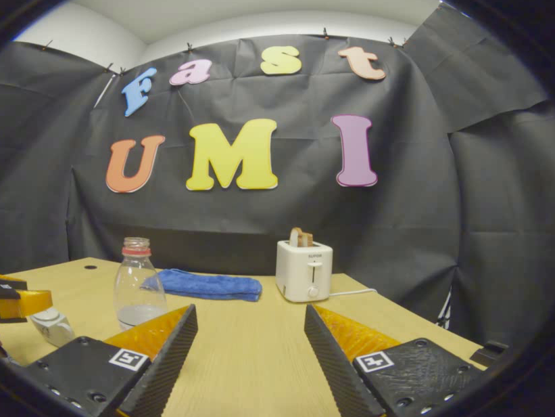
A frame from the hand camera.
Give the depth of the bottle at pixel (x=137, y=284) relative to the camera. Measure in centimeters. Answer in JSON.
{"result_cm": 16.9}
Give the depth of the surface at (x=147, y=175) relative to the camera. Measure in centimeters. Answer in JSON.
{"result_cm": 76.2}
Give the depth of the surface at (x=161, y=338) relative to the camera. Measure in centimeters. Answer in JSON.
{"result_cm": 8.4}
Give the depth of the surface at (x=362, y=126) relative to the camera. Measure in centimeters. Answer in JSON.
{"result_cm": 70.1}
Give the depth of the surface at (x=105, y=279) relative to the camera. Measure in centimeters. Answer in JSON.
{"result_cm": 49.9}
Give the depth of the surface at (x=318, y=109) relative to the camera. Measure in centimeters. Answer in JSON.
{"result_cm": 75.1}
